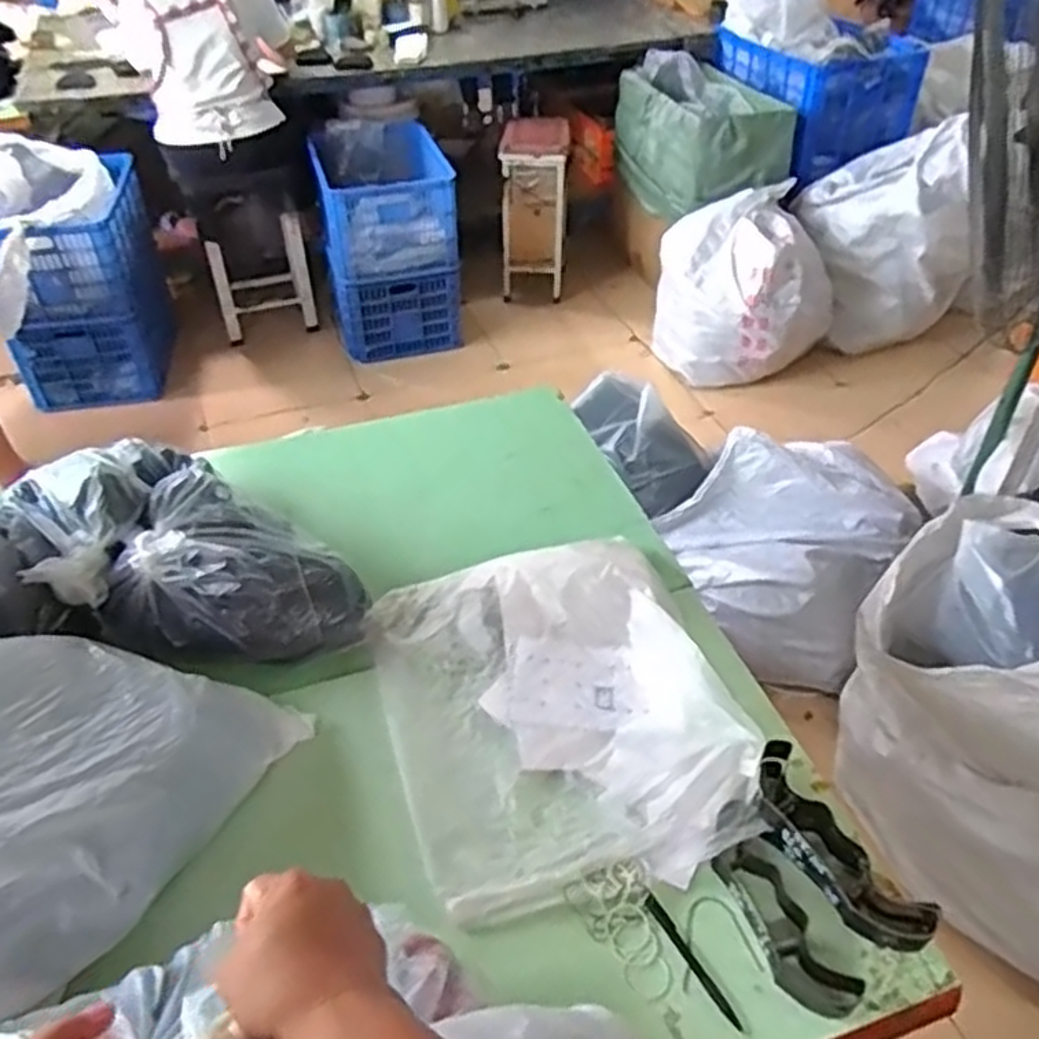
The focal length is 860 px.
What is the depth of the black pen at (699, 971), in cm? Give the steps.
Edges: (647, 896), (742, 1031)
Actual size across the view ~ 15.2 cm
Apparent size = sqrt((742 - 647)**2 + (1031 - 896)**2) = 165 px
Depth = focal length * actual size / apparent size = 860 * 15.2 / 165 = 79.2 cm
